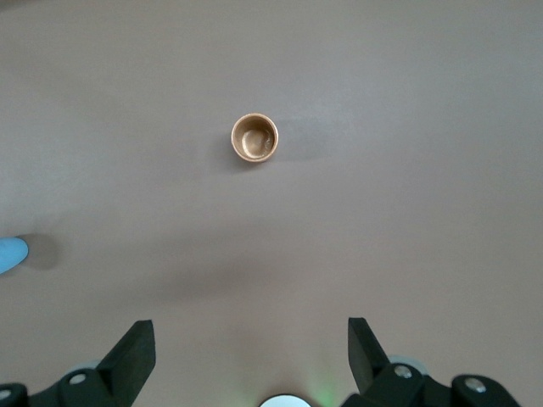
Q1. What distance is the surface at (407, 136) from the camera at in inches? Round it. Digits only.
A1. 27

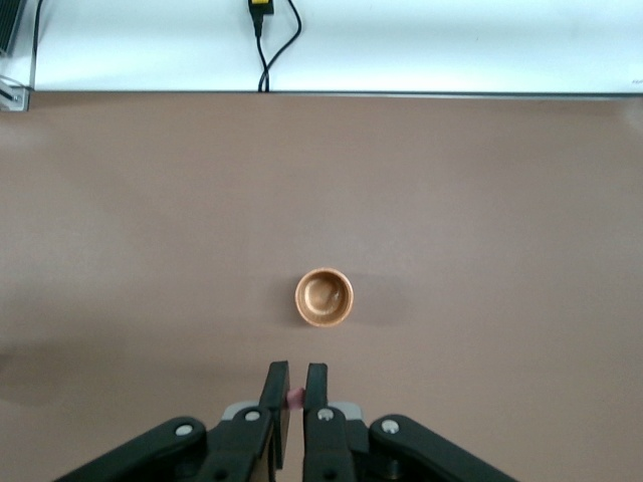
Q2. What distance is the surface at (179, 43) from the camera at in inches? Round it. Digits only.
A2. 28

